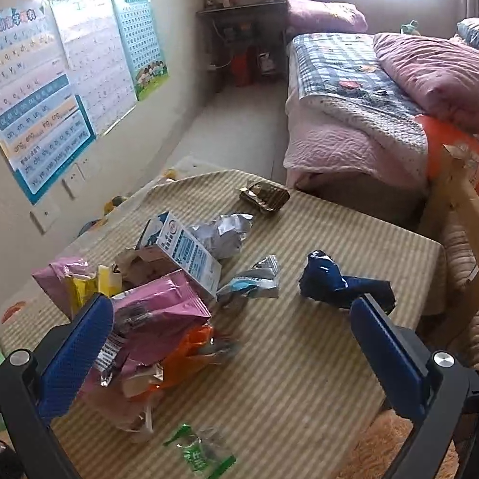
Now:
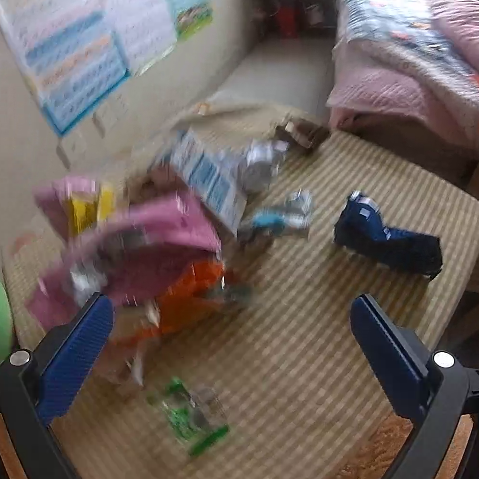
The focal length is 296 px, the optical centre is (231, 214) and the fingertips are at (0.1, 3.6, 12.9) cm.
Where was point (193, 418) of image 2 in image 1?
[203, 452]
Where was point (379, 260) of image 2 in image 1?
[341, 306]
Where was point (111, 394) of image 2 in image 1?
[126, 443]
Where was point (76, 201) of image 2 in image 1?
[76, 280]
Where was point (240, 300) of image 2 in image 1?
[227, 353]
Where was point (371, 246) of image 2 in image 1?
[333, 295]
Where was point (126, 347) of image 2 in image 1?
[137, 403]
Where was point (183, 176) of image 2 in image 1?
[169, 253]
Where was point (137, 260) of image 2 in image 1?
[142, 331]
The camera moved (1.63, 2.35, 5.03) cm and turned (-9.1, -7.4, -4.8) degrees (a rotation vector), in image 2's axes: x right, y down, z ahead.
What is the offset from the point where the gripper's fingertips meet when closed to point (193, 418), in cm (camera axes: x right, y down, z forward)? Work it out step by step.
Same point in image 1: (203, 452)
Lens distortion: too large to triangulate
Depth by eye ≈ 18.9 cm
Right of the camera ≈ -3.0 cm
Down from the camera ≈ 15.8 cm
Offset = (right, down, depth) − fingertips = (-3.0, 15.8, 18.9) − (0.1, 3.6, 12.9) = (-3.1, 12.2, 6.0) cm
If I closed now, would that point be between the fingertips? no
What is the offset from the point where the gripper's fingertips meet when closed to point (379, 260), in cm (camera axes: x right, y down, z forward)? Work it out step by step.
Same point in image 1: (341, 306)
Lens distortion: too large to triangulate
Depth by eye ≈ 26.0 cm
Right of the camera ≈ 14.4 cm
Down from the camera ≈ 4.5 cm
Offset = (right, down, depth) − fingertips = (14.4, 4.5, 26.0) − (0.1, 3.6, 12.9) = (14.3, 0.9, 13.1) cm
If I closed now, would that point be between the fingertips? no
